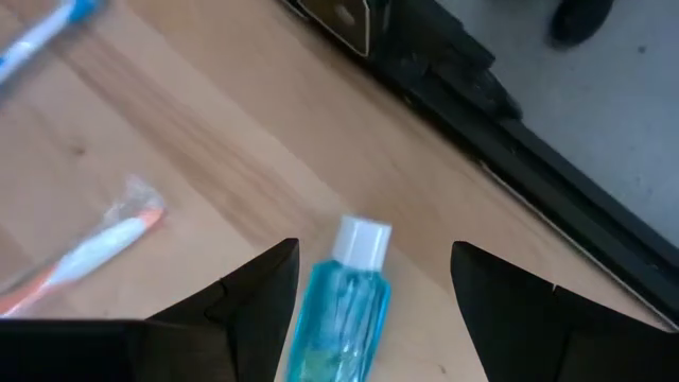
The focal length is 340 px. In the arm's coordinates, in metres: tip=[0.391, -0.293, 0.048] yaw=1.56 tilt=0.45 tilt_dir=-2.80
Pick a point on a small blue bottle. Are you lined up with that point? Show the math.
Small blue bottle: pixel (342, 302)
Going straight down, the gripper lands at: (380, 247)
Offset right in the picture ≈ -0.016 m
Offset up in the picture ≈ -0.023 m
Picture right, in the arm's axes = (cos(yaw), sin(yaw)) = (cos(1.56), sin(1.56)) = (0.011, 1.000)
Picture up, in the arm's axes = (-sin(yaw), cos(yaw)) = (-1.000, 0.011)
Move = offset right × picture right + offset up × picture up = -0.016 × (0.011, 1.000) + (-0.023) × (-1.000, 0.011) = (0.023, -0.016) m
Target = tip + move = (0.391, -0.293) + (0.023, -0.016) = (0.414, -0.309) m
Length of the move = √(0.023² + (-0.016)²) = 0.028 m
Lined up (within 0.02 m)? 0.028 ≥ 0.02, so no
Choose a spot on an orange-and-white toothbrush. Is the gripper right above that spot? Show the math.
Orange-and-white toothbrush: pixel (86, 255)
Going straight down, the gripper lands at: (380, 247)
Offset right in the picture ≈ -0.149 m
Offset up in the picture ≈ -0.007 m
Picture right, in the arm's axes = (cos(yaw), sin(yaw)) = (cos(1.56), sin(1.56)) = (0.011, 1.000)
Picture up, in the arm's axes = (-sin(yaw), cos(yaw)) = (-1.000, 0.011)
Move = offset right × picture right + offset up × picture up = -0.149 × (0.011, 1.000) + (-0.007) × (-1.000, 0.011) = (0.005, -0.149) m
Target = tip + move = (0.391, -0.293) + (0.005, -0.149) = (0.396, -0.442) m
Length of the move = √(0.005² + (-0.149)²) = 0.149 m
Lined up (within 0.02 m)? 0.149 ≥ 0.02, so no
